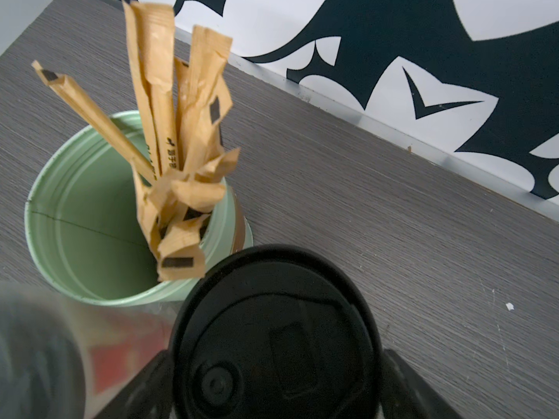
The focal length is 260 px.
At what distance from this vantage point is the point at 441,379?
9.88 inches

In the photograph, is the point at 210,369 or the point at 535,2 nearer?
the point at 210,369

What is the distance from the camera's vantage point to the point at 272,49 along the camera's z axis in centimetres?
35.0

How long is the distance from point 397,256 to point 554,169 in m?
0.186

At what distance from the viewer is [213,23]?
0.366m

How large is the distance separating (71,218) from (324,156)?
0.255m

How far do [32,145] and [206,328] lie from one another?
1.306 feet

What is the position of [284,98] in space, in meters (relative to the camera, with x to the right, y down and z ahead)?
(0.006, -0.138, 0.351)

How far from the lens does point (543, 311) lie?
26.7 cm

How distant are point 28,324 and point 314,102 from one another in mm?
352

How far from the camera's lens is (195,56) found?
10.6cm

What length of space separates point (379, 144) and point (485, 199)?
135 mm

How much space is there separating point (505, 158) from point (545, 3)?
15.5 centimetres

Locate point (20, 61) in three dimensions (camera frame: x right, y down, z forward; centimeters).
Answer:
(-37.3, -19.9, 37.9)

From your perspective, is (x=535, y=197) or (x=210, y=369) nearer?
(x=210, y=369)

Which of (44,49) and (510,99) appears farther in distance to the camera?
(44,49)

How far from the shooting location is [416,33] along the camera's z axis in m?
0.246

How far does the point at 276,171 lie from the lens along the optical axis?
32.1cm

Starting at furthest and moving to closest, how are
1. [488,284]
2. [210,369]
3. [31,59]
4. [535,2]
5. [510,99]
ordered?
[31,59] > [488,284] > [510,99] > [535,2] > [210,369]

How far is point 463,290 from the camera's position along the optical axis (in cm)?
27.6

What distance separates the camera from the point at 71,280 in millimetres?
143

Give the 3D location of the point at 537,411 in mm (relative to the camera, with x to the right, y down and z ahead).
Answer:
(243, 177, 241)

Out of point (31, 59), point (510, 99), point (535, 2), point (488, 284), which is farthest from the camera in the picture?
point (31, 59)
